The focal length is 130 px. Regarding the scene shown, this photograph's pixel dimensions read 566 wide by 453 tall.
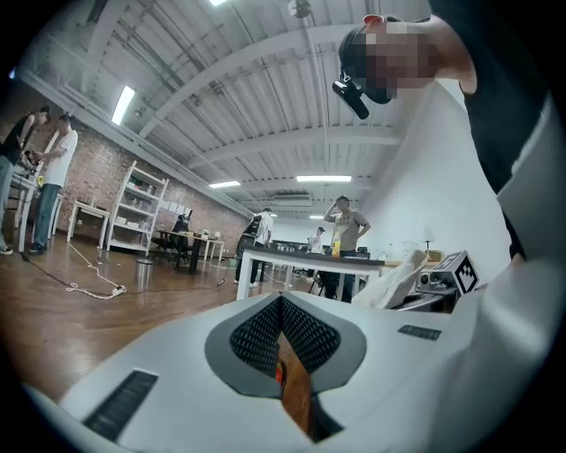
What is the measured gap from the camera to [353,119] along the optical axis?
1724 millimetres

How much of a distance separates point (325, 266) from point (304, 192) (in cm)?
435.7

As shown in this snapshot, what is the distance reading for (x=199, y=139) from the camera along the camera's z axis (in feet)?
8.19

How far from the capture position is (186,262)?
9.740ft

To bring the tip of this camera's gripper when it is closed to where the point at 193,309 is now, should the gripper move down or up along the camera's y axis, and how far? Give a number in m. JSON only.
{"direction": "down", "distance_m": 0.789}

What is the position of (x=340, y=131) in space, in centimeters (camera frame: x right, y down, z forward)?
(95.7, -160.2, 188.4)

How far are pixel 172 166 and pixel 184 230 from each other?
201.8 cm

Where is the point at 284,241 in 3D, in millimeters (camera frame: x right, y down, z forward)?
(35, 638, 5221)

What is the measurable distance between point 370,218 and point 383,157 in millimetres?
1968

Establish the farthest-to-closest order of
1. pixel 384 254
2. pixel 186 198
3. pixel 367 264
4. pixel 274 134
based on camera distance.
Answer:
1. pixel 186 198
2. pixel 274 134
3. pixel 384 254
4. pixel 367 264

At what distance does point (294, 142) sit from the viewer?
2.21 m

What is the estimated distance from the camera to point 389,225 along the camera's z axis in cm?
249.4

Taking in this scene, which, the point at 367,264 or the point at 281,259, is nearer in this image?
the point at 367,264

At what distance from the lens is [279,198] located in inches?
192.47

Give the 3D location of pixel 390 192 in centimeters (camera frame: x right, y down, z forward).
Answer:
(236.2, -74.0, 244.2)

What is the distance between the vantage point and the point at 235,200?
5623 millimetres

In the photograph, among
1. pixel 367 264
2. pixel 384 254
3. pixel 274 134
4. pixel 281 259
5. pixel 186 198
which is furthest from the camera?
pixel 186 198

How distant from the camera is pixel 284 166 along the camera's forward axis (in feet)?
11.27

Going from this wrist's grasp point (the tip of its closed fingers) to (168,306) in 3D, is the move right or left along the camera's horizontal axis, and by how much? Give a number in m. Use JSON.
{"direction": "left", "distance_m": 1.119}

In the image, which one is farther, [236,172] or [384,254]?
[236,172]

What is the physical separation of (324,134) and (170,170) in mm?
4051

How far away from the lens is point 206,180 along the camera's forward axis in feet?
14.37

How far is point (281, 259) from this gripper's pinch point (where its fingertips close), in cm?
62.1

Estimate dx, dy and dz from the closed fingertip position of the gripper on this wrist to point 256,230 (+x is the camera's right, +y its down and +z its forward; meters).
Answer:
(-0.474, 0.026, 2.129)

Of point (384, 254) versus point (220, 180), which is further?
point (220, 180)

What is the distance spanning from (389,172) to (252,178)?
3867 mm

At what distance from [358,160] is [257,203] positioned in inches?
153.99
